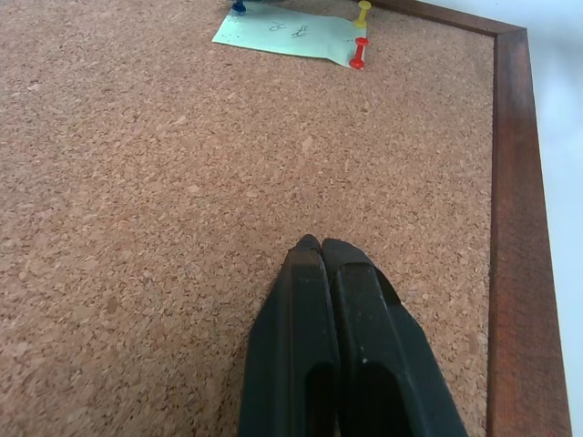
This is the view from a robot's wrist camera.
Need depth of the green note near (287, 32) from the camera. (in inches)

7.4 inches

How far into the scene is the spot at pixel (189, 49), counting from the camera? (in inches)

6.6 inches

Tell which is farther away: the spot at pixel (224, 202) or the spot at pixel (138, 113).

the spot at pixel (138, 113)

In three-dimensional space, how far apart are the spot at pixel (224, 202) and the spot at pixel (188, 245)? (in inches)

0.7 inches

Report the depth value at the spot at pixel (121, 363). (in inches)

3.3 inches

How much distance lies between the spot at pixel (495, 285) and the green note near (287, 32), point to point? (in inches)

6.2 inches

